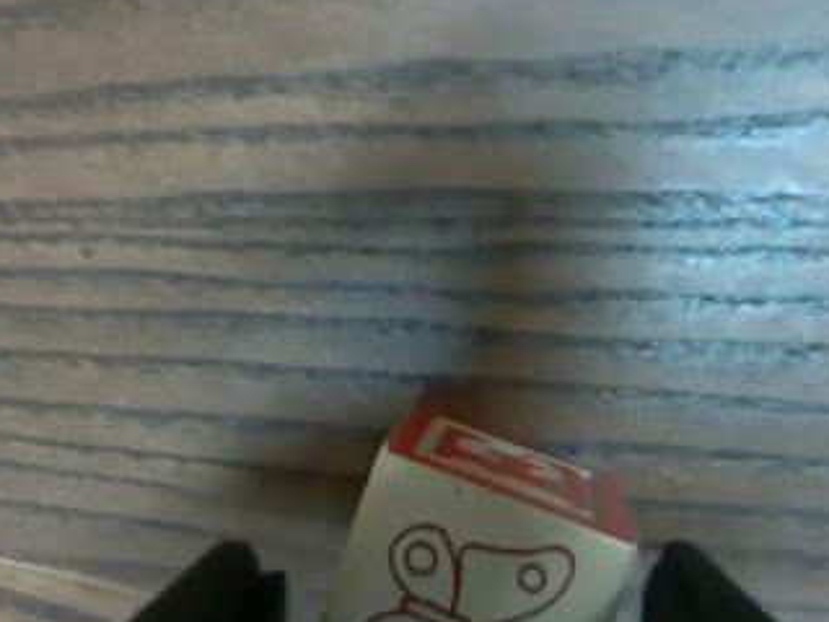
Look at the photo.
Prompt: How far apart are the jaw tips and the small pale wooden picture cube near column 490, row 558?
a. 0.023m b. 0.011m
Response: b. 0.011m

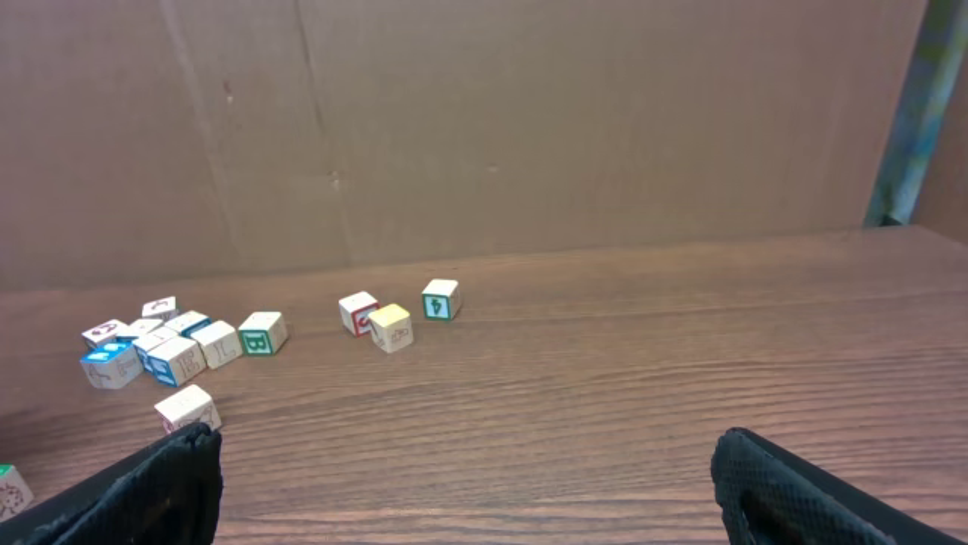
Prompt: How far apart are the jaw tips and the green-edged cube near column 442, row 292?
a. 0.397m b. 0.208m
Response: a. 0.397m

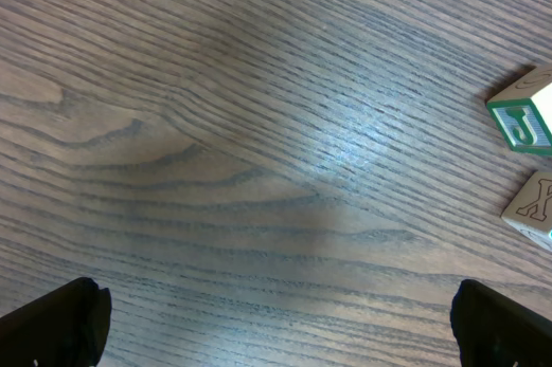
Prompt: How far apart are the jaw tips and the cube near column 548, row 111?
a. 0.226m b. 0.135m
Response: b. 0.135m

